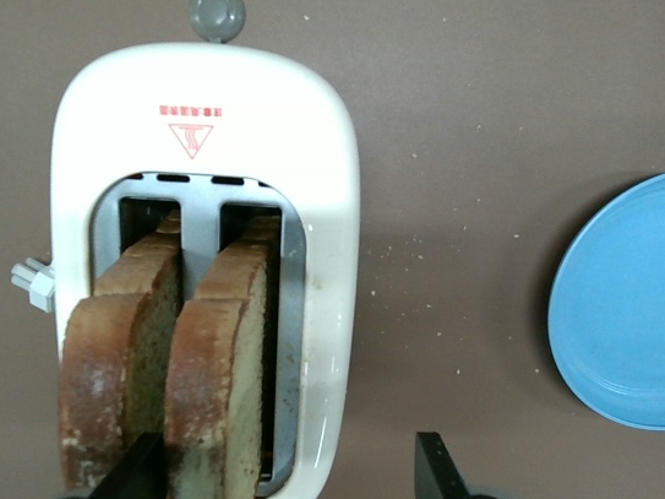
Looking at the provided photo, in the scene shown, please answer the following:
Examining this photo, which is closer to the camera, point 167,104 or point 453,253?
point 167,104

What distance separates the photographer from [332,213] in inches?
7.53

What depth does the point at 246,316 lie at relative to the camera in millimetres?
158

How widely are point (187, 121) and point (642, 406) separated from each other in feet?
1.293

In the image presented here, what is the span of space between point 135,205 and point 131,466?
11.6cm

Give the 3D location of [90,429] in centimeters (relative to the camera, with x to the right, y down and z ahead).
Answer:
(-7.1, 5.3, 13.5)

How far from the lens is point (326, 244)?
0.633 feet

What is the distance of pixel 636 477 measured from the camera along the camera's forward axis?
39.8 centimetres

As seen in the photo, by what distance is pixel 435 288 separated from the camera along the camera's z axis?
0.364m

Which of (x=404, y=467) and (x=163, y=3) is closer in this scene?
(x=163, y=3)

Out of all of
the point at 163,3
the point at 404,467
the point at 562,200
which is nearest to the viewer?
the point at 163,3

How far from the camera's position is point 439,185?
13.74 inches

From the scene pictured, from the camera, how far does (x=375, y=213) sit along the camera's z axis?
35.2 cm

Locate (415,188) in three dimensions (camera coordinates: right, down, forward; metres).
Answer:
(0.060, -0.044, 0.349)

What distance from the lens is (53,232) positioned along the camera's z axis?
19.4 cm

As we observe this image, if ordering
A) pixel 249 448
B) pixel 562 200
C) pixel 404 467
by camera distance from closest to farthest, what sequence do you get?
pixel 249 448
pixel 562 200
pixel 404 467

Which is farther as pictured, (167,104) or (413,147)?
(413,147)

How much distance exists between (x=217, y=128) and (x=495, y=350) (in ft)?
0.941

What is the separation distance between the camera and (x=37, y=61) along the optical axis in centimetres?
32.8

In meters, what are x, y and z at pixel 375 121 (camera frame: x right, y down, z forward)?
(0.030, -0.090, 0.340)

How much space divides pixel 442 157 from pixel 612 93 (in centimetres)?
12.5

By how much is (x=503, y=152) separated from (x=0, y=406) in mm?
446

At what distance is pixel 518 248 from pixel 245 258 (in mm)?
245
